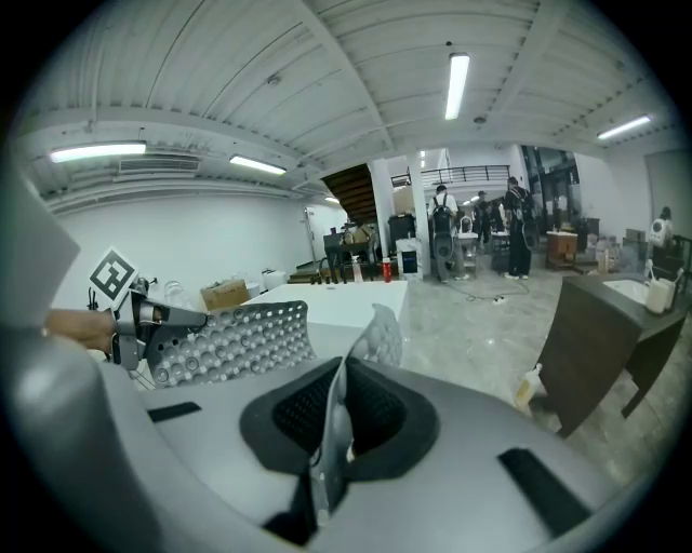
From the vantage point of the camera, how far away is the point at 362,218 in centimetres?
518.7

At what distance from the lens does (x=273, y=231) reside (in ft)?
13.079

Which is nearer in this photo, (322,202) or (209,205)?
(209,205)

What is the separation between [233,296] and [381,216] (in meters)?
3.400

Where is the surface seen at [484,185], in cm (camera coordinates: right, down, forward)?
(681.6, -469.3, 611.1)

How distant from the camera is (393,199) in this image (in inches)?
190.25

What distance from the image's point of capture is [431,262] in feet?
10.993

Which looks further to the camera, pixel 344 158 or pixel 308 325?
pixel 344 158

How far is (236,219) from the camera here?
3.072 meters

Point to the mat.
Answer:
[222, 339]

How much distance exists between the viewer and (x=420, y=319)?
68.44 inches

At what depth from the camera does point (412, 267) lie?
2973mm

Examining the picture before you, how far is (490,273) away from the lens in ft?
8.715

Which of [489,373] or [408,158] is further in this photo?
[408,158]

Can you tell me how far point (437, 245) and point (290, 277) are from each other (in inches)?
142.77

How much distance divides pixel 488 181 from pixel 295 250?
31.400 ft

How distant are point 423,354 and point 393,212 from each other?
444.4 centimetres

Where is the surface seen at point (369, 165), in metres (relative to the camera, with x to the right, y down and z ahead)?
(0.472, -2.731, 3.470)
